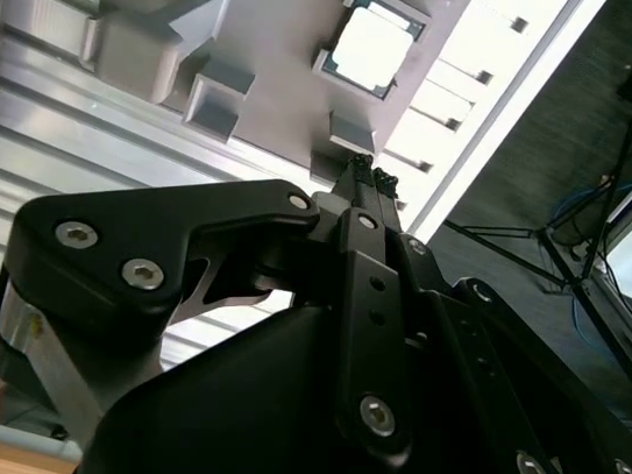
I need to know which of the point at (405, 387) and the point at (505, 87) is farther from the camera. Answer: the point at (505, 87)
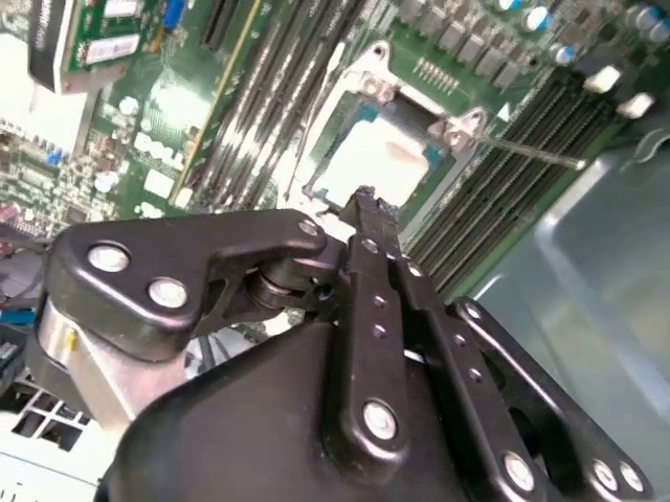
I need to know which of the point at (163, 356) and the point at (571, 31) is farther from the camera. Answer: the point at (571, 31)
